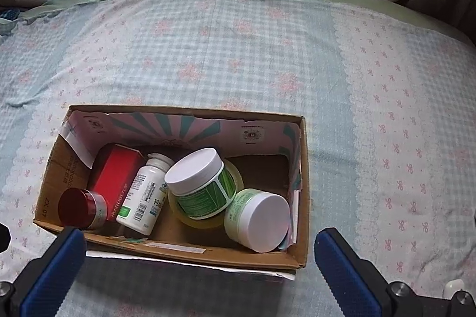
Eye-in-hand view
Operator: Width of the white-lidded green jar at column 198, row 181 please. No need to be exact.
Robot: I'd estimate 6 cm.
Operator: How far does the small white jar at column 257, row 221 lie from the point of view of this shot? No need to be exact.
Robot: 27 cm.
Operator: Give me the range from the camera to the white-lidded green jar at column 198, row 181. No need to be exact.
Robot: The depth is 28 cm.
